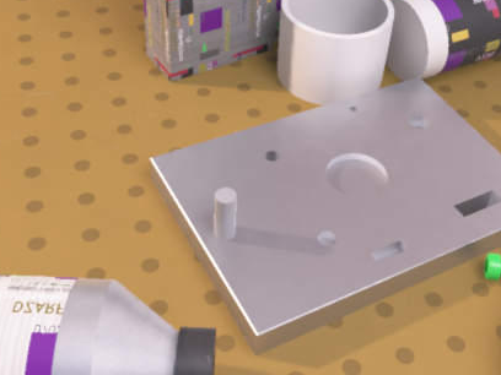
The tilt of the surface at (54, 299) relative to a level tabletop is 11 deg.
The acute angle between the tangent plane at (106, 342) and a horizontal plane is 39 deg.
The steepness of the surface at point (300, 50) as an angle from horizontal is 90 deg.
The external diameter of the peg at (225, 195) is 1 cm.
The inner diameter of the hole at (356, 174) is 3 cm.
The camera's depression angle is 45 deg.
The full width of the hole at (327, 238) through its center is 1 cm.
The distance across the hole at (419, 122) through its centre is 1 cm.
